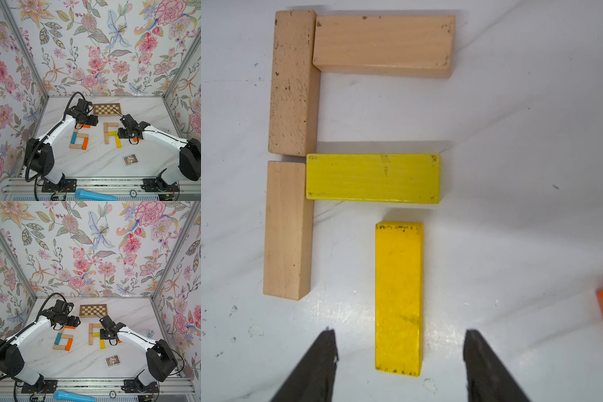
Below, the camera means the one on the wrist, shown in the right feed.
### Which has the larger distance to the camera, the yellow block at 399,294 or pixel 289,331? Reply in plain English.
In this photo, of the yellow block at 399,294 and pixel 289,331, the more distant one is pixel 289,331.

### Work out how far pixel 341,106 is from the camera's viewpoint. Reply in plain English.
From where the picture was taken, pixel 341,106 is about 18.5 cm away.

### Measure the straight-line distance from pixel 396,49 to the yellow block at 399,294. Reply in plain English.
The distance from pixel 396,49 to the yellow block at 399,294 is 14.2 cm.

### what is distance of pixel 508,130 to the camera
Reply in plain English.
By my estimate, pixel 508,130 is 16.5 cm from the camera.

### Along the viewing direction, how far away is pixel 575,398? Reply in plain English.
Pixel 575,398 lies at roughly 16.6 cm from the camera.

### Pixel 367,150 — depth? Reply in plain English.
By my estimate, pixel 367,150 is 18.3 cm from the camera.

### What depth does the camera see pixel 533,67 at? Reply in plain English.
From the viewpoint of this photo, pixel 533,67 is 16.1 cm away.

